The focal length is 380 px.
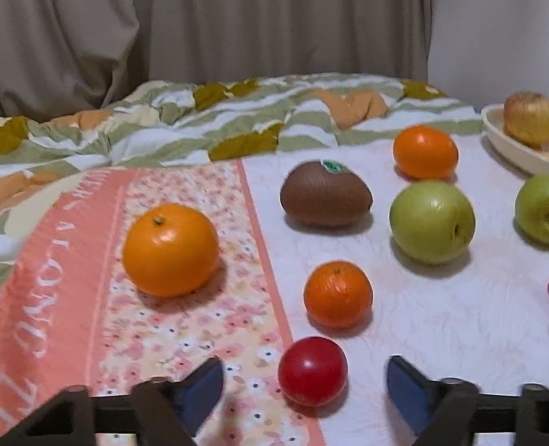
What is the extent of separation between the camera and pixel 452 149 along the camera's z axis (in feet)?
0.975

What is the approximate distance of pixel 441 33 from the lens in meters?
1.220

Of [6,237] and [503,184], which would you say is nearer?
[503,184]

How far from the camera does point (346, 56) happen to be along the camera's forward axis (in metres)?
1.457

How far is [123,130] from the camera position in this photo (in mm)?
874

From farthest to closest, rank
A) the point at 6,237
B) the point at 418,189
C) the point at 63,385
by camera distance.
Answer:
the point at 6,237, the point at 418,189, the point at 63,385

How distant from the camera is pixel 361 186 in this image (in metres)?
0.255

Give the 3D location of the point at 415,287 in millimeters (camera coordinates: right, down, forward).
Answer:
(84, 38, 213)

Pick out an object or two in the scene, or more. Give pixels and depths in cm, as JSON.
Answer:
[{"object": "small mandarin", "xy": [337, 294], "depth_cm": 18.4}, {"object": "small red tomato", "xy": [312, 370], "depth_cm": 15.1}, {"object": "kiwi", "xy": [326, 193], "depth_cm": 24.9}]

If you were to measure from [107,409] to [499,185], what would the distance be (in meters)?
0.352

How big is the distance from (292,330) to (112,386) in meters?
0.102

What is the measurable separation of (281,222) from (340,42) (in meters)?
1.387

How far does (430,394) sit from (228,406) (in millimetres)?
100

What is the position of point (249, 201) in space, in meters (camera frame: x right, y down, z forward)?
(-0.020, -0.018, 0.302)

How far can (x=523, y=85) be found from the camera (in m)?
0.913

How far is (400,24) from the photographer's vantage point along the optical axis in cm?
135.4

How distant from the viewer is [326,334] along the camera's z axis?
0.191 meters

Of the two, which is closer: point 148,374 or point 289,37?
point 148,374
